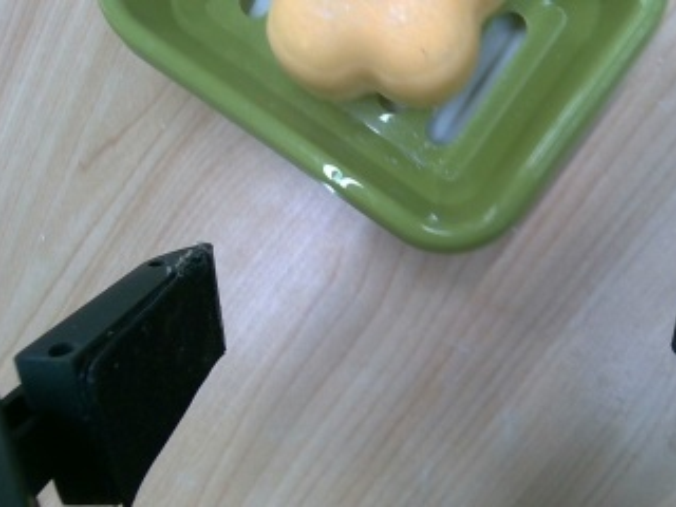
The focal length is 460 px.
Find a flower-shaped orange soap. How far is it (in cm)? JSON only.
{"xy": [393, 47], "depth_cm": 10.1}
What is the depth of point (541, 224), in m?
0.15
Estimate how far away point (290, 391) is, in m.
0.17
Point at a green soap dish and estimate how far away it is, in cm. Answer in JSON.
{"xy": [446, 191], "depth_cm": 13.3}
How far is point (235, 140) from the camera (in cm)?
15.5
